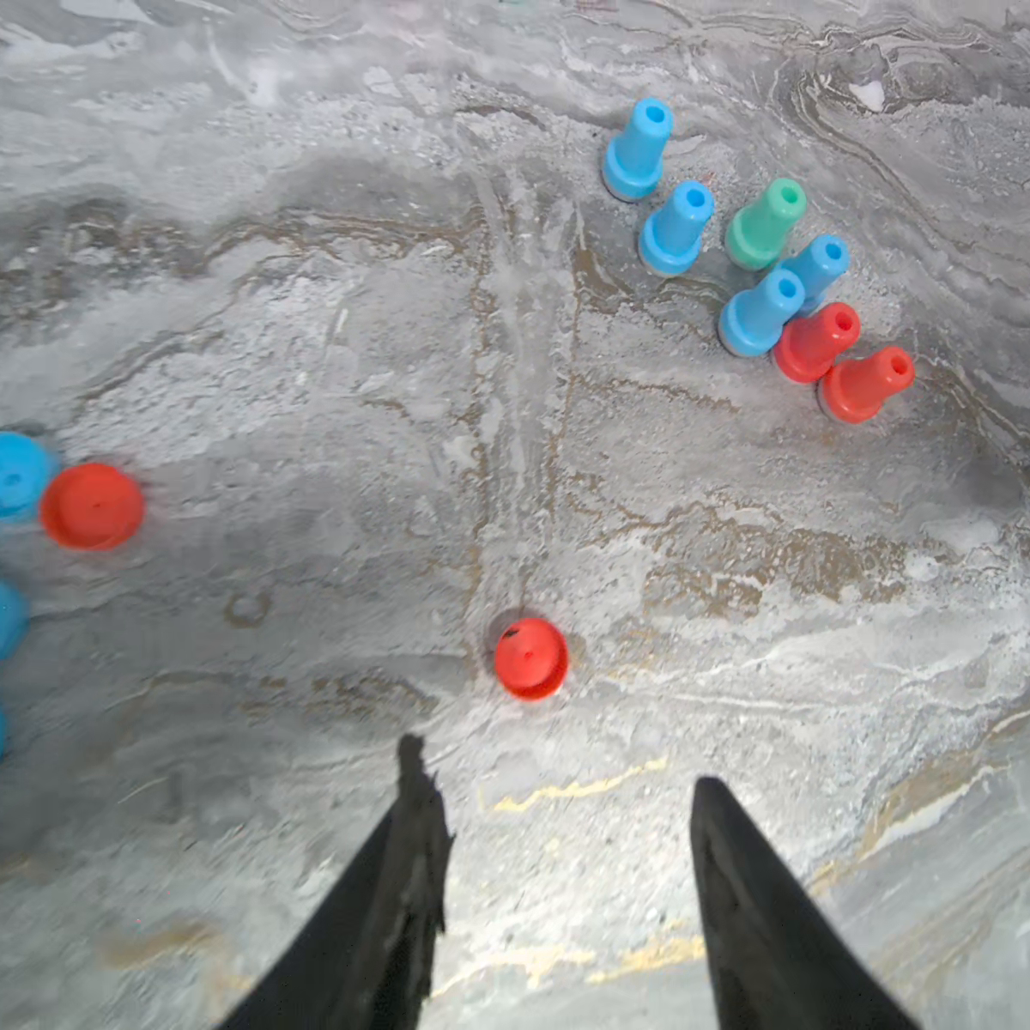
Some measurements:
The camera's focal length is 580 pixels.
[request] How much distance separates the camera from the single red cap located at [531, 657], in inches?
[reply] 8.1 in
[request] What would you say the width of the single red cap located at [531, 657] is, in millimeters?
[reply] 27 mm
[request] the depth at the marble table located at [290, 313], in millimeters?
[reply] 214 mm
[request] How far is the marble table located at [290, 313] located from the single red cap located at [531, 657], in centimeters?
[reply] 14.8 cm
